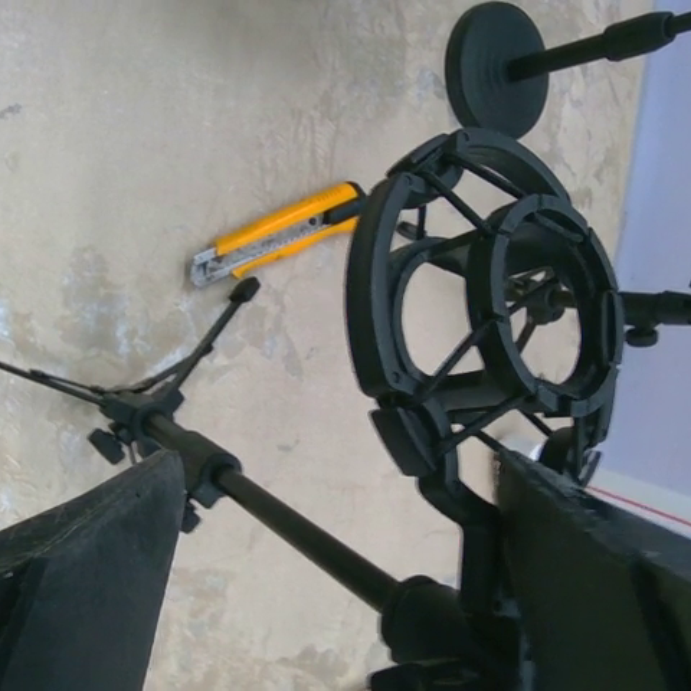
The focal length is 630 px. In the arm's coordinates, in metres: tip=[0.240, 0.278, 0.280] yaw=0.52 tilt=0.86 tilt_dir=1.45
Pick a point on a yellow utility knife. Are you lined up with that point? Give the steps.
Yellow utility knife: pixel (323, 215)
Spot straight below the gripper: (77, 338)
Error right in the image ≈ 0.160 m
Error up in the image ≈ 0.076 m
Image right, in the arm's axes = (cos(yaw), sin(yaw)) = (cos(0.52), sin(0.52)) = (0.868, 0.497)
Image up, in the arm's axes = (-sin(yaw), cos(yaw)) = (-0.497, 0.868)
Move = error right × image right + error up × image up = 0.160 × (0.868, 0.497) + 0.076 × (-0.497, 0.868) = (0.101, 0.145) m
Goal = tip + move = (0.240, 0.278) + (0.101, 0.145) = (0.341, 0.423) m
Distance to move = √(0.101² + 0.145²) = 0.177 m
Lined up (within 0.02 m)? 0.177 ≥ 0.02, so no
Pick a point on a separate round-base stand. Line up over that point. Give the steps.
Separate round-base stand: pixel (497, 104)
Spot straight below the gripper: (77, 338)
Error right in the image ≈ 0.323 m
Error up in the image ≈ 0.170 m
Image right, in the arm's axes = (cos(yaw), sin(yaw)) = (cos(0.52), sin(0.52)) = (0.868, 0.497)
Image up, in the arm's axes = (-sin(yaw), cos(yaw)) = (-0.497, 0.868)
Move = error right × image right + error up × image up = 0.323 × (0.868, 0.497) + 0.170 × (-0.497, 0.868) = (0.196, 0.308) m
Goal = tip + move = (0.240, 0.278) + (0.196, 0.308) = (0.436, 0.586) m
Distance to move = √(0.196² + 0.308²) = 0.365 m
Lined up already (within 0.02 m)? 0.365 ≥ 0.02, so no
